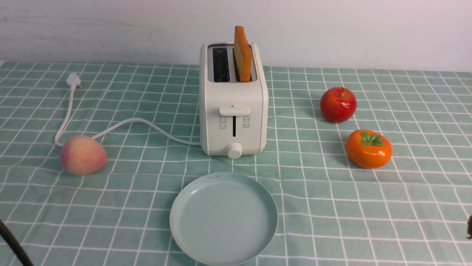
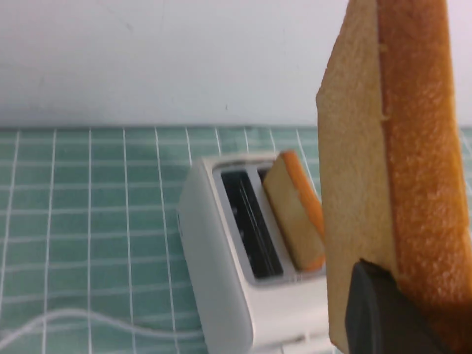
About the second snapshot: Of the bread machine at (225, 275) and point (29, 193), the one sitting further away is point (29, 193).
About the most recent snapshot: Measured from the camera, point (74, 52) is 50.9 centimeters away.
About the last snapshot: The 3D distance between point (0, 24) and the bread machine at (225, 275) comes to 34.0 centimeters.
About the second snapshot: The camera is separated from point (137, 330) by 50.0 centimeters.
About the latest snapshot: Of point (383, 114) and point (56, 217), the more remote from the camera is point (56, 217).
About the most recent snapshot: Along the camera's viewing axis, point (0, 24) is 45.3 centimeters out.
